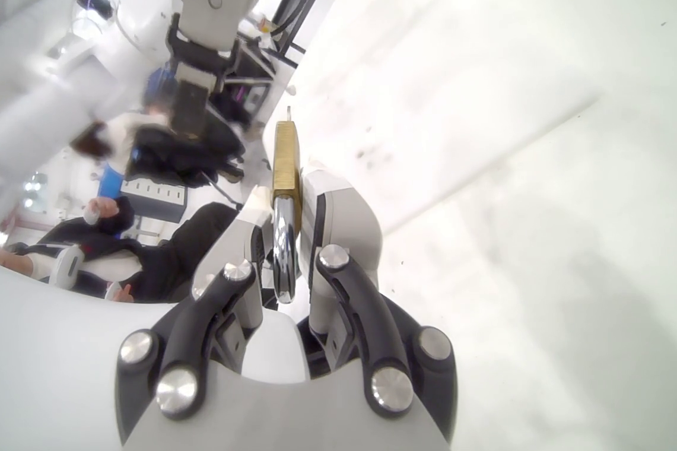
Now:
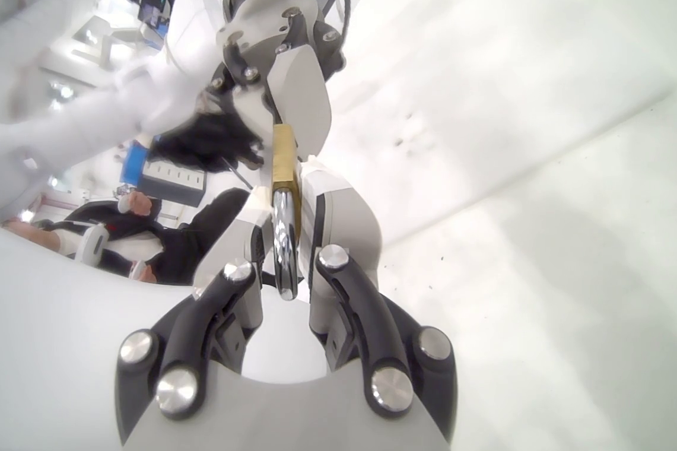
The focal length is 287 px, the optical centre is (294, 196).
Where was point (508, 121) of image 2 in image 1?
[454, 133]
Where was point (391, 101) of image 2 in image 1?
[353, 115]
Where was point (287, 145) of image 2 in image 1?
moved
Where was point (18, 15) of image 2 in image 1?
out of view
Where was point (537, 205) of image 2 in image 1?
[480, 208]
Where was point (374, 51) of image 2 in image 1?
[337, 68]
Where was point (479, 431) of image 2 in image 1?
hidden
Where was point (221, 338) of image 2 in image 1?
on the gripper
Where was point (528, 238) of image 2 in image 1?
[474, 240]
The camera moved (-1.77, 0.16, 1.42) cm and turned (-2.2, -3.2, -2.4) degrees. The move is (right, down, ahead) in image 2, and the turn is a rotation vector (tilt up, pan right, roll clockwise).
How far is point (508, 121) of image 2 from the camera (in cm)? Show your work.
In image 1: (454, 133)
Lens distortion: too large to triangulate
Depth by eye ≈ 23.9 cm
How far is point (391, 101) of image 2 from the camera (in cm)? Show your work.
In image 1: (353, 115)
Lens distortion: small
With the camera's turn undone = (353, 115) rotated by (2.2, 3.2, 2.4) degrees = (374, 105)
Parallax in x = 374 - 391 = -17 px
Pixels from centre = 374 - 294 = 80 px
Depth = (focal length × move right - pixels from centre × move ahead) / parallax = (287 × (-1.77) - 80 × 1.42) / (-17) = (-507.99 - 113.6) / (-17) = -621.59 / (-17) = 36.6 cm
